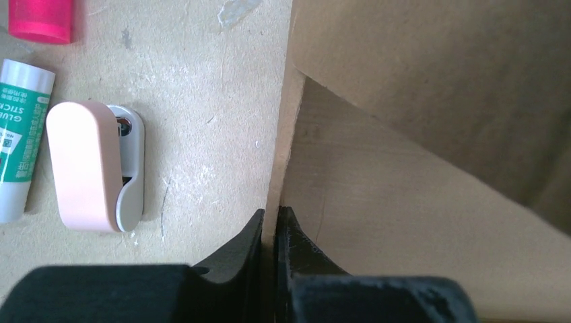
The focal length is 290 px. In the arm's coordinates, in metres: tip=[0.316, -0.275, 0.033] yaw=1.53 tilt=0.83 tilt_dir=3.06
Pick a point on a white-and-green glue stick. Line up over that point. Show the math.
White-and-green glue stick: pixel (20, 134)
Where the gripper would land: (274, 204)
Error right in the picture ~ -0.127 m
Error up in the picture ~ 0.038 m
Picture right, in the arm's axes = (cos(yaw), sin(yaw)) = (cos(1.53), sin(1.53)) = (0.041, 0.999)
Picture up, in the arm's axes = (-sin(yaw), cos(yaw)) = (-0.999, 0.041)
Move = error right * picture right + error up * picture up = -0.127 * (0.041, 0.999) + 0.038 * (-0.999, 0.041) = (-0.043, -0.125) m
New position = tip + move = (0.316, -0.275) + (-0.043, -0.125) = (0.273, -0.400) m
Length of the move = sqrt((-0.043)**2 + (-0.125)**2) = 0.132 m
Lined up to begin with (within 0.02 m)? 0.132 >= 0.02, so no
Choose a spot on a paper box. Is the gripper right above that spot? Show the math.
Paper box: pixel (417, 188)
Where the gripper would land: (274, 204)
Error right in the picture ~ 0.083 m
Error up in the picture ~ 0.010 m
Picture right, in the arm's axes = (cos(yaw), sin(yaw)) = (cos(1.53), sin(1.53)) = (0.041, 0.999)
Picture up, in the arm's axes = (-sin(yaw), cos(yaw)) = (-0.999, 0.041)
Move = error right * picture right + error up * picture up = 0.083 * (0.041, 0.999) + 0.010 * (-0.999, 0.041) = (-0.007, 0.083) m
New position = tip + move = (0.316, -0.275) + (-0.007, 0.083) = (0.309, -0.192) m
Length of the move = sqrt((-0.007)**2 + 0.083**2) = 0.083 m
Lined up (within 0.02 m)? 0.083 >= 0.02, so no
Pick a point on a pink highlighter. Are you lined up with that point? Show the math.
Pink highlighter: pixel (40, 17)
Where the gripper would land: (274, 204)
Error right in the picture ~ -0.116 m
Error up in the picture ~ 0.096 m
Picture right, in the arm's axes = (cos(yaw), sin(yaw)) = (cos(1.53), sin(1.53)) = (0.041, 0.999)
Picture up, in the arm's axes = (-sin(yaw), cos(yaw)) = (-0.999, 0.041)
Move = error right * picture right + error up * picture up = -0.116 * (0.041, 0.999) + 0.096 * (-0.999, 0.041) = (-0.101, -0.112) m
New position = tip + move = (0.316, -0.275) + (-0.101, -0.112) = (0.215, -0.387) m
Length of the move = sqrt((-0.101)**2 + (-0.112)**2) = 0.151 m
Lined up (within 0.02 m)? 0.151 >= 0.02, so no
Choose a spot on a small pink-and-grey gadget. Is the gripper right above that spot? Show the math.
Small pink-and-grey gadget: pixel (94, 169)
Where the gripper would land: (274, 204)
Error right in the picture ~ -0.080 m
Error up in the picture ~ 0.022 m
Picture right, in the arm's axes = (cos(yaw), sin(yaw)) = (cos(1.53), sin(1.53)) = (0.041, 0.999)
Picture up, in the arm's axes = (-sin(yaw), cos(yaw)) = (-0.999, 0.041)
Move = error right * picture right + error up * picture up = -0.080 * (0.041, 0.999) + 0.022 * (-0.999, 0.041) = (-0.025, -0.079) m
New position = tip + move = (0.316, -0.275) + (-0.025, -0.079) = (0.291, -0.354) m
Length of the move = sqrt((-0.025)**2 + (-0.079)**2) = 0.083 m
Lined up (within 0.02 m)? 0.083 >= 0.02, so no
